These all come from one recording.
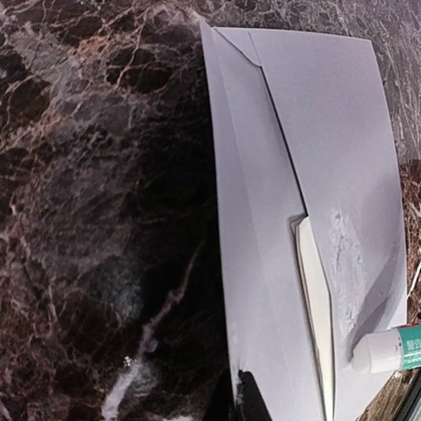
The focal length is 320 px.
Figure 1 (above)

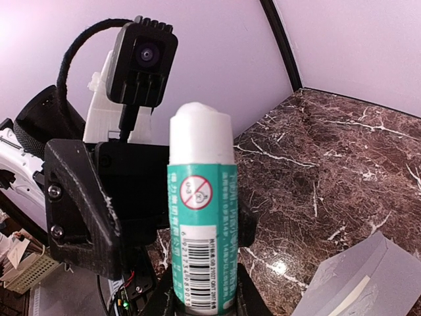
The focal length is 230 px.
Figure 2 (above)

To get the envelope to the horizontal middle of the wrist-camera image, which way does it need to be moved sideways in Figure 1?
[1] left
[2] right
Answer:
[1]
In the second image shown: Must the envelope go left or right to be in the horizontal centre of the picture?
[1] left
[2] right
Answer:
[1]
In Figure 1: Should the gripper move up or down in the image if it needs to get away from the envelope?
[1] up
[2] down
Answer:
[2]
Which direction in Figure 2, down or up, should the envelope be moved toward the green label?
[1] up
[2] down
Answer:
[1]
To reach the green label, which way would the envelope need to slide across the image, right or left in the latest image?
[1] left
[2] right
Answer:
[1]
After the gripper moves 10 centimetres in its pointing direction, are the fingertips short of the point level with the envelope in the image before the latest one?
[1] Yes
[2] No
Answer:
[2]
